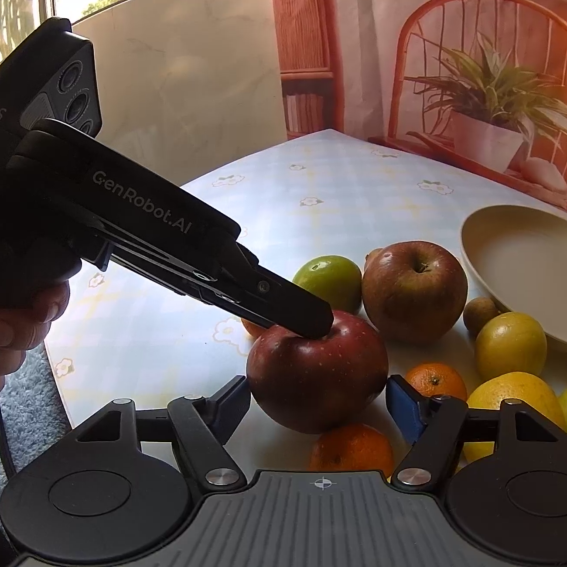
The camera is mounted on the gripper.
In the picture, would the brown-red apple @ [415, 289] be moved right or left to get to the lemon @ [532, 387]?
Right
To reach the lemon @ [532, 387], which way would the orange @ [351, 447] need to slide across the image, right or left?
Right
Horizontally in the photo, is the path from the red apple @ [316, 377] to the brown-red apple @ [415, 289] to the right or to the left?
Right
